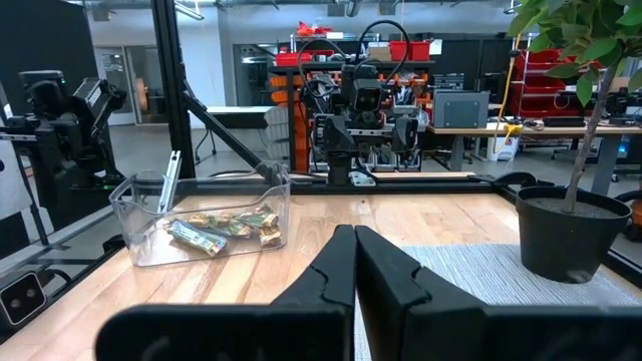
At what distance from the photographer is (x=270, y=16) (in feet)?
15.271

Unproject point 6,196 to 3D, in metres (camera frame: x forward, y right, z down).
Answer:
(1.511, -1.486, 0.068)

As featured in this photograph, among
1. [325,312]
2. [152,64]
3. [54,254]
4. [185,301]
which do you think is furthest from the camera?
[152,64]

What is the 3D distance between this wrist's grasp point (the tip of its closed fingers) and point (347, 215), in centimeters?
53.2

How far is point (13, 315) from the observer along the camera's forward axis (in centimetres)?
33.7

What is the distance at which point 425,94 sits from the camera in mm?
2170

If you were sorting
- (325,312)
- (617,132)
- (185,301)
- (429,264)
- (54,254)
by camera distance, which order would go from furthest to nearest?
(617,132), (54,254), (429,264), (185,301), (325,312)

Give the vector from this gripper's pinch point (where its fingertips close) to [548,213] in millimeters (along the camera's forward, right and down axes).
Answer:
(281, 263, 20)

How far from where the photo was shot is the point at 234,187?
715mm

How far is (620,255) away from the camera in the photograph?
0.440 metres

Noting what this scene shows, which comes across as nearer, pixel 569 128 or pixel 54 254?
pixel 54 254

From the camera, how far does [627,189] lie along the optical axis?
267.9 cm

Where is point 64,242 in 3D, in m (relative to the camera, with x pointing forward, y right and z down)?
(2.041, -1.640, 0.385)

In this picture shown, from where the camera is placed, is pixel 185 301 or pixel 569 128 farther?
pixel 569 128

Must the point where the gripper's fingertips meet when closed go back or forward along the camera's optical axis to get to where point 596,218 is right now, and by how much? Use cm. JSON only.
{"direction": "forward", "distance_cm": 25.9}

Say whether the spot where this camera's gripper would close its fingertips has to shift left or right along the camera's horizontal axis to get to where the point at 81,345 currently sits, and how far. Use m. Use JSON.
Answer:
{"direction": "left", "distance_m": 0.253}

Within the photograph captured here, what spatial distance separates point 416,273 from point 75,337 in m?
0.407

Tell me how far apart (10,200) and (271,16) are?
4.050 m

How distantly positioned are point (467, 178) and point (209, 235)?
2.001 feet

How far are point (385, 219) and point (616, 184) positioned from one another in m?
3.264

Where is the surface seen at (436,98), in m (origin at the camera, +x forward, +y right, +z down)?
(2.088, 0.737, -0.534)

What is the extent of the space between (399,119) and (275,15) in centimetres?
476.5

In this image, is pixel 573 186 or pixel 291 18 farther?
pixel 291 18

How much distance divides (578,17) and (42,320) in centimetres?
66.6

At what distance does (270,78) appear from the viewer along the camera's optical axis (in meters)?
2.602

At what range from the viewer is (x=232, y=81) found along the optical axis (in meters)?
4.799

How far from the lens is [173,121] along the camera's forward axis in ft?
2.257
